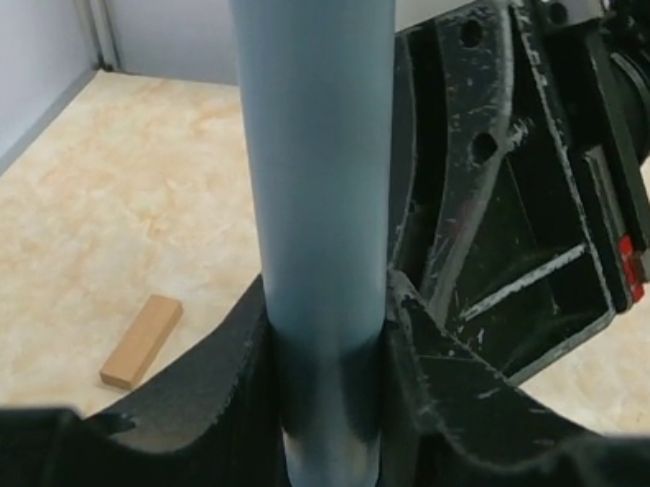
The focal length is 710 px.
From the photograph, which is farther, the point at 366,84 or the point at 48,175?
the point at 48,175

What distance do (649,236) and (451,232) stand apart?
0.066 metres

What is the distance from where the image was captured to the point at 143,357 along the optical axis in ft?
1.637

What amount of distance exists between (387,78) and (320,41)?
11mm

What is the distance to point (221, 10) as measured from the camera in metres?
0.790

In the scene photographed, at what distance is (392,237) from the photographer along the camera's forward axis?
20.2cm

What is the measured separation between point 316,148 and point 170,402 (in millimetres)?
33

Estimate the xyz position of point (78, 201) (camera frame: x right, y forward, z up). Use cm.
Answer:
(-22.3, 64.0, 3.8)

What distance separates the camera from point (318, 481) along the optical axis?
128mm

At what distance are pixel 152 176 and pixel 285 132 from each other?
1.996ft

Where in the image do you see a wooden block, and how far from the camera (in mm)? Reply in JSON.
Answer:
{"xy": [140, 343], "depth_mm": 508}

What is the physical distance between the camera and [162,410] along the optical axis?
7.9cm

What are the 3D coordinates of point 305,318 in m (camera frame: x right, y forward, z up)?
(-0.003, 0.101, -0.010)

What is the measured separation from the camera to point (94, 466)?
0.040 meters

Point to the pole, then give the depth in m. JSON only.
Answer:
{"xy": [306, 132], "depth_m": 0.079}

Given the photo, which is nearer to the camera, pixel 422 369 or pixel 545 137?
pixel 422 369

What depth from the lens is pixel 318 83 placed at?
0.074m

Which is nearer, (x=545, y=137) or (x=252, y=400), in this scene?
(x=252, y=400)

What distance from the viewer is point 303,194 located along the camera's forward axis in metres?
0.085
